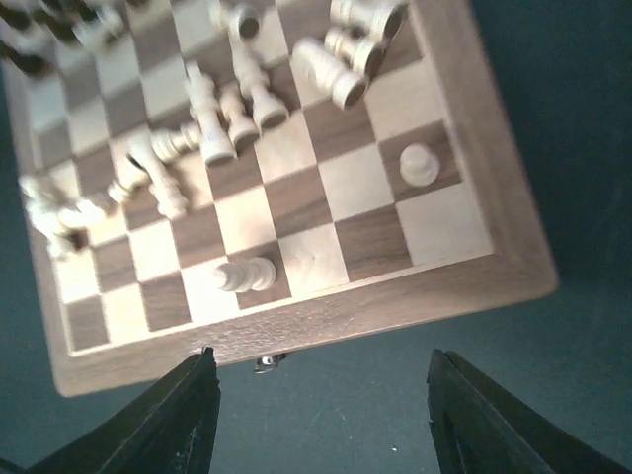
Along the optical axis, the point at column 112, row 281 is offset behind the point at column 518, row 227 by 7.1 centimetres.
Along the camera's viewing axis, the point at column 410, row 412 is 19.6 centimetres out.
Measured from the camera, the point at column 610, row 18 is 17.3 centimetres away.
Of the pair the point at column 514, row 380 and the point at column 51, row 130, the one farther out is the point at column 51, row 130.
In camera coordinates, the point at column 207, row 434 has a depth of 8.6 centimetres.
